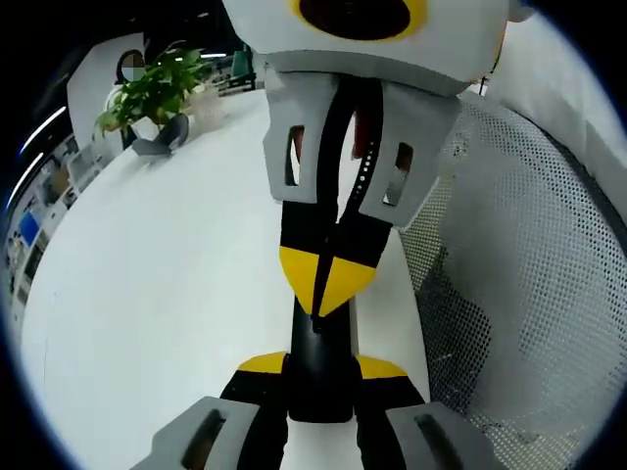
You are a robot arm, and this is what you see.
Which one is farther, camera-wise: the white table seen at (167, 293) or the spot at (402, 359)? The white table seen at (167, 293)
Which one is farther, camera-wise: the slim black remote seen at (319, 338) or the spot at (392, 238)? The spot at (392, 238)
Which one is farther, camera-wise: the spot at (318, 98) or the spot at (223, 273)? The spot at (223, 273)
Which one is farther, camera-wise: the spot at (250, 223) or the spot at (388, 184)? The spot at (250, 223)
